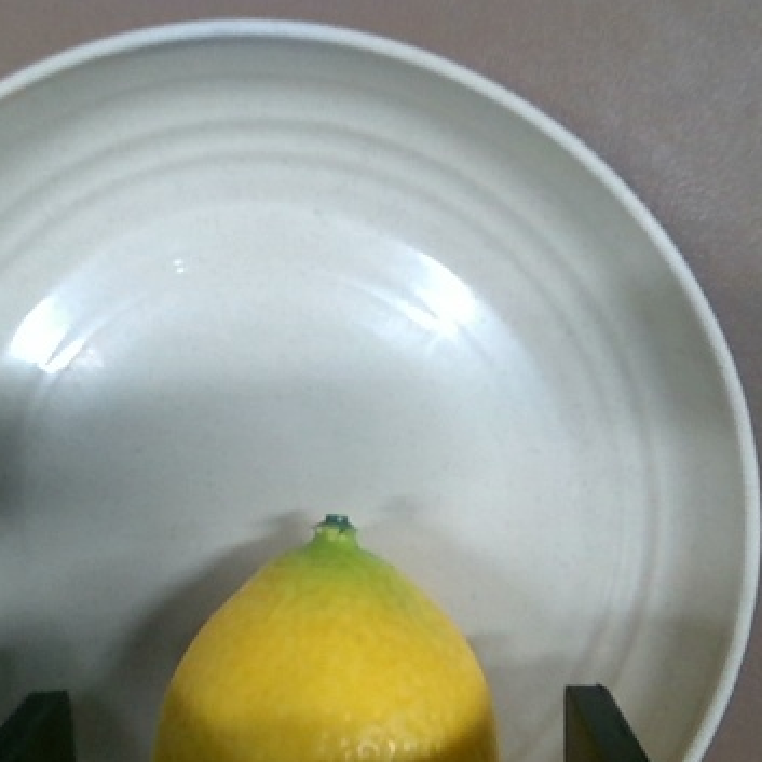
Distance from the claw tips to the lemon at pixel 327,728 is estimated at 4.1 centimetres.
